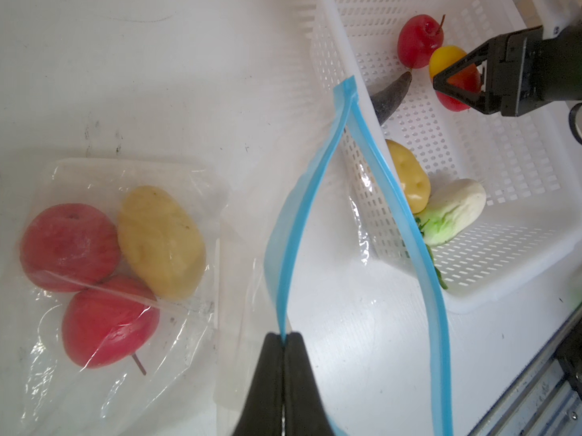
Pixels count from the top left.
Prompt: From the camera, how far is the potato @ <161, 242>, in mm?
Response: The camera is separated from the potato @ <161, 242> by 211 mm.

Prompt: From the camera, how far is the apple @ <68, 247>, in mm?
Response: The camera is separated from the apple @ <68, 247> by 194 mm.

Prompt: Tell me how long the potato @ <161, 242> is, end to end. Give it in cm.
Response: Tip to tip, the potato @ <161, 242> measures about 8.9 cm.

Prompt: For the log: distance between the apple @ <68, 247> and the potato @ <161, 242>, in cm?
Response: The straight-line distance between the apple @ <68, 247> and the potato @ <161, 242> is 6.3 cm.

